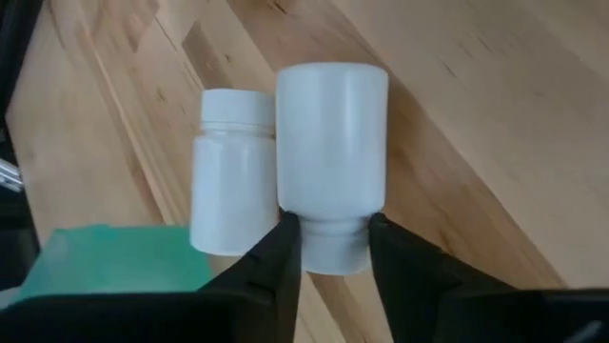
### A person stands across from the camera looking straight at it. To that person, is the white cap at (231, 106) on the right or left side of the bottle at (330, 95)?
right

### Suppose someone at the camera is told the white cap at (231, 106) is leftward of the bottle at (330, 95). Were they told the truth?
yes

